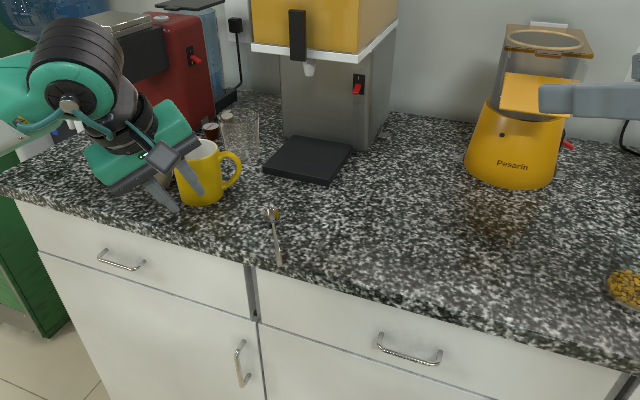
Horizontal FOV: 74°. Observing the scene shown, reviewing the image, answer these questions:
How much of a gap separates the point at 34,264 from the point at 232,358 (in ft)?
3.21

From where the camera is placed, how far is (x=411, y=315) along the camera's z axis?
0.62m

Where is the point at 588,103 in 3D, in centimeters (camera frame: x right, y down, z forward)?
(17.7, -6.3, 28.1)

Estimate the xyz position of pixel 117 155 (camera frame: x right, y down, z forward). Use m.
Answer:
(-0.214, -0.047, 0.452)

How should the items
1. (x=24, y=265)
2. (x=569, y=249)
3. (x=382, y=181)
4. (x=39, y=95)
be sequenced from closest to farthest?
(x=39, y=95)
(x=569, y=249)
(x=382, y=181)
(x=24, y=265)

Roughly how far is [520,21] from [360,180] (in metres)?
0.48

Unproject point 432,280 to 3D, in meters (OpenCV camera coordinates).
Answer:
(0.159, 0.114, 0.606)

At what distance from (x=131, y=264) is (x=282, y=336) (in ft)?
1.07

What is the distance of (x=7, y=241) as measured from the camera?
134.4 cm

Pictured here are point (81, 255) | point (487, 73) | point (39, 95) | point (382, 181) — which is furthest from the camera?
point (487, 73)

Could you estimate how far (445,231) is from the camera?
0.70m

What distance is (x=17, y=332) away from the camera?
5.241 ft

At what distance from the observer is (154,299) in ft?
2.84

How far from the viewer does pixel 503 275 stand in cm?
61.4

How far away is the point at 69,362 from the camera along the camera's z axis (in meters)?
1.49

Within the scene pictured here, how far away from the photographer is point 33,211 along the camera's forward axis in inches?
33.58

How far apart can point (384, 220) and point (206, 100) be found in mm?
539

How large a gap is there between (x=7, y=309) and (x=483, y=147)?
1.67 metres

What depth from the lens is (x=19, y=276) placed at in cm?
140.7

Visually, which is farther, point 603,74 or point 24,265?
point 24,265

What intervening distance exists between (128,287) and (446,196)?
2.160 feet

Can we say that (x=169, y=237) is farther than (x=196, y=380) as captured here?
No

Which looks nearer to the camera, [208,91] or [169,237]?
[169,237]
